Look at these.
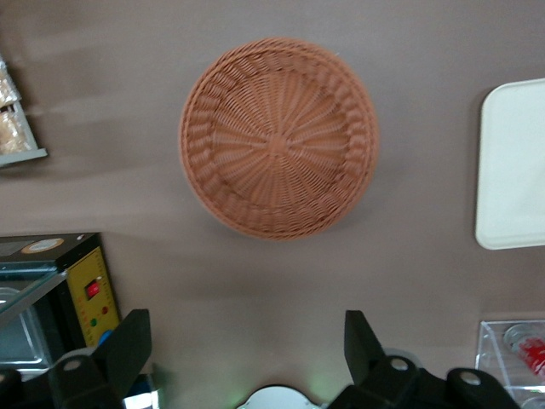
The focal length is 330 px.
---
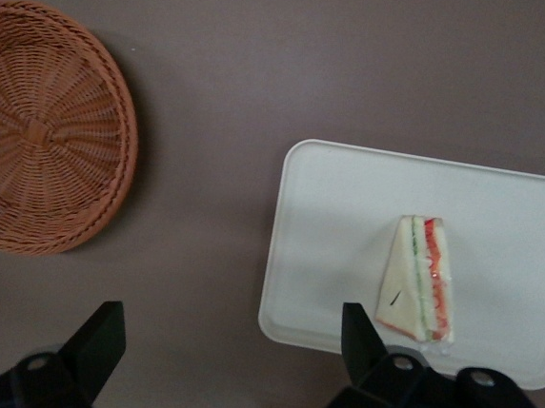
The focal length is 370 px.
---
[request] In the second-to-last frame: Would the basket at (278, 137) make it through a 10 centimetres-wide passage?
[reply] No.
